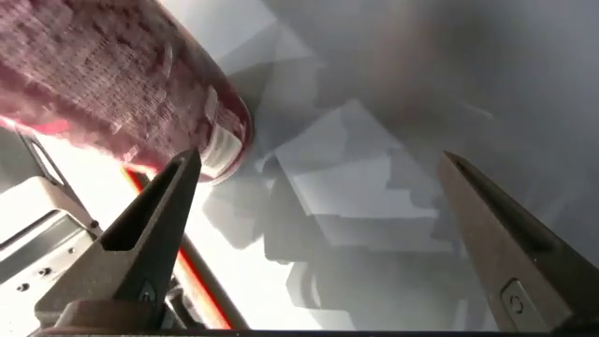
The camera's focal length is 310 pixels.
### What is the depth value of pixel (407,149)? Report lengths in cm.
In camera coordinates, pixel (407,149) has a depth of 19.0 cm.

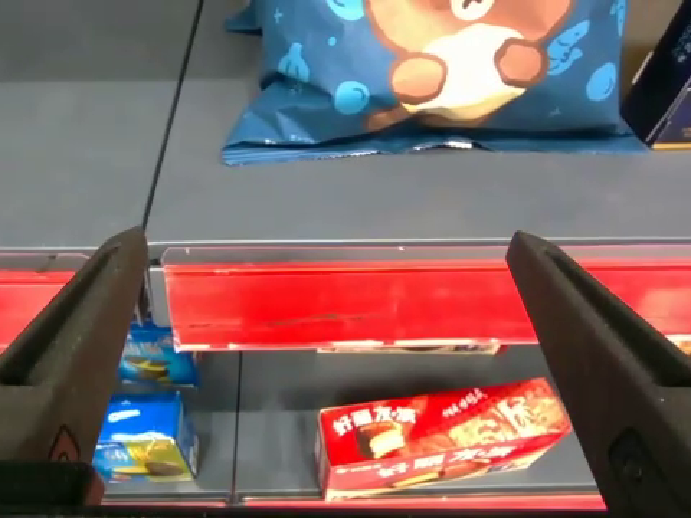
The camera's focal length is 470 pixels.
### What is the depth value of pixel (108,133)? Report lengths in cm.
In camera coordinates, pixel (108,133) has a depth of 23.6 cm.

